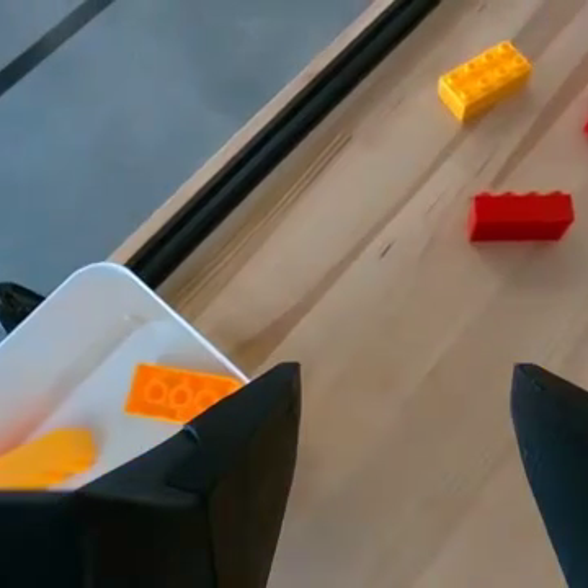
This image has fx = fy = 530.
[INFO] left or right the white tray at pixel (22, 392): left
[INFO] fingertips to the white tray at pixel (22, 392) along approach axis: 17.7 cm
